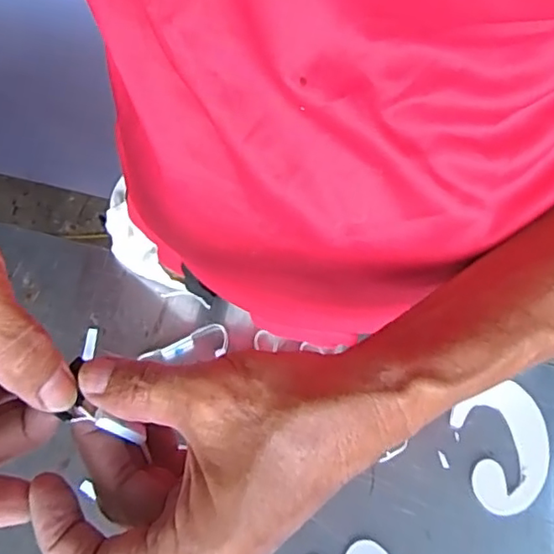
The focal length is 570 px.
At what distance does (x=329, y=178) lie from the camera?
0.258 m

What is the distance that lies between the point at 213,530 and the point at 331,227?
13.1cm

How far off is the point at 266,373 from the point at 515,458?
0.950 ft

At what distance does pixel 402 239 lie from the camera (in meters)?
0.273

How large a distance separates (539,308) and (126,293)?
336 mm

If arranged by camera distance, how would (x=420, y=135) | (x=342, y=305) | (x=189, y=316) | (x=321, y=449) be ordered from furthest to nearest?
1. (x=189, y=316)
2. (x=342, y=305)
3. (x=420, y=135)
4. (x=321, y=449)

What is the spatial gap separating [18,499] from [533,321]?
0.218m

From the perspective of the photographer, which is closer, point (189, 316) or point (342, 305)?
point (342, 305)

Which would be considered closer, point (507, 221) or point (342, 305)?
point (507, 221)

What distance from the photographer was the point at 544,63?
23.8 cm

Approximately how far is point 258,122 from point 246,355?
0.098 metres

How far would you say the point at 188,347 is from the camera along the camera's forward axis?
471mm

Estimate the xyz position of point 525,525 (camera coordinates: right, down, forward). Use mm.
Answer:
(164, 158, 435)

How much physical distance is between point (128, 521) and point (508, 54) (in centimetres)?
24.7

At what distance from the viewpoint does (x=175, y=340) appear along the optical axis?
18.60 inches

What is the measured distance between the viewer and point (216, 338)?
1.563ft

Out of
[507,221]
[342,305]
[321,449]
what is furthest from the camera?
[342,305]

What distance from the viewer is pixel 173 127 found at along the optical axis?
0.874 ft

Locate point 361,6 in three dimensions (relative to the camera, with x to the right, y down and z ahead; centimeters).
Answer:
(3.2, -10.4, 20.5)

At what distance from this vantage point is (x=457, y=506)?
1.431 ft

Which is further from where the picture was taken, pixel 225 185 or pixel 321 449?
pixel 225 185

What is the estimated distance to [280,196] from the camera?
0.854ft

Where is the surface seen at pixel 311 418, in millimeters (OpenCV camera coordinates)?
(11, 48, 222)
